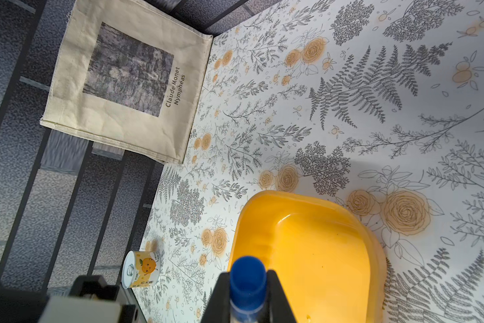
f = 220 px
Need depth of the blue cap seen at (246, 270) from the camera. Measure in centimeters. ~8 centimeters
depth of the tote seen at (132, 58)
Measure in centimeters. ~54 centimeters
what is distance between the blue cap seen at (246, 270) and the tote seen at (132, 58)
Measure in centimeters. ~59 centimeters
